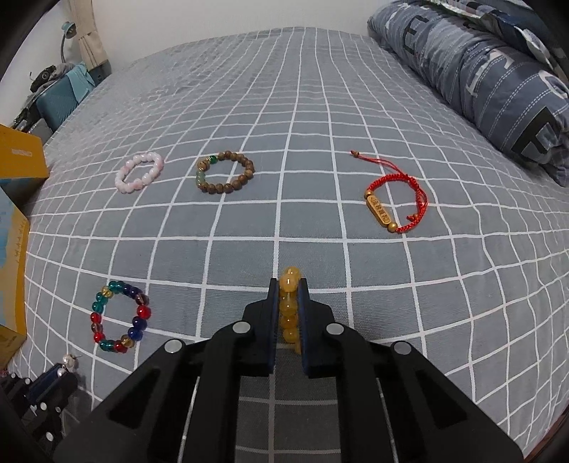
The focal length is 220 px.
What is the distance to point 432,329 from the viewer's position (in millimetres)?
117

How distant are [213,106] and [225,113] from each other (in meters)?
0.054

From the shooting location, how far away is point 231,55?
56.1cm

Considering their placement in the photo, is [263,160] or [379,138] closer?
[263,160]

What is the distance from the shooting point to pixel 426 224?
16.2cm

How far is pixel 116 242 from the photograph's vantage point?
0.156 m

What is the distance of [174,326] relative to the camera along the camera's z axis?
12.3cm

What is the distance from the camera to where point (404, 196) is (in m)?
0.181

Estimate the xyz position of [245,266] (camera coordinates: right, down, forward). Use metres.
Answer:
(-0.031, 0.024, 0.148)

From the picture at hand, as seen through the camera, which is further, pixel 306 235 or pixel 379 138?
pixel 379 138

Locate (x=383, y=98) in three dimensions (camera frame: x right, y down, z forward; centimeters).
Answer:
(18.0, -25.9, 34.1)

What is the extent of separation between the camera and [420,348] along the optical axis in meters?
0.112

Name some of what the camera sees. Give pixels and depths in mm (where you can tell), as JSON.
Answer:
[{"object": "brown wooden bead bracelet", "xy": [226, 171]}, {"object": "multicoloured glass bead bracelet", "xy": [119, 317]}, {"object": "yellow bead bracelet", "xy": [290, 303]}, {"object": "folded blue striped quilt", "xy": [480, 68]}, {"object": "pink bead bracelet", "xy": [139, 171]}, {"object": "gold bar", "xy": [378, 210], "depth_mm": 167}]

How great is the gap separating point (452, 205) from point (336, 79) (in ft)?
1.289

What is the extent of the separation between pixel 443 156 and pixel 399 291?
0.657ft

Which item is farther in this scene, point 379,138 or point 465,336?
point 379,138

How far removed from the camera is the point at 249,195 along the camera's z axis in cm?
18.4

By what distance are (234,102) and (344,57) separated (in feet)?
1.559
